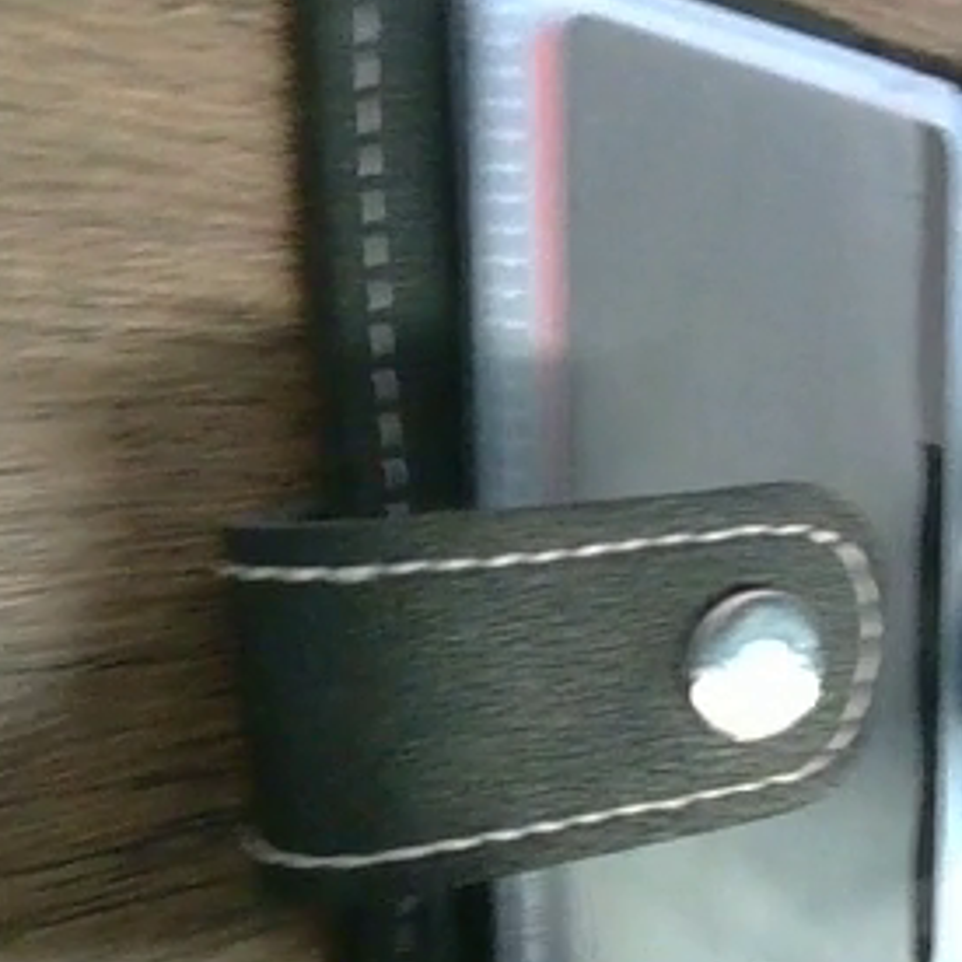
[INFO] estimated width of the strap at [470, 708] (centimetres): 2.1
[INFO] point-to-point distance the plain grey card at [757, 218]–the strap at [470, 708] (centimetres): 5.4
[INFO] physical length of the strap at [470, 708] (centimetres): 4.0
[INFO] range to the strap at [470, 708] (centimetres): 7.7
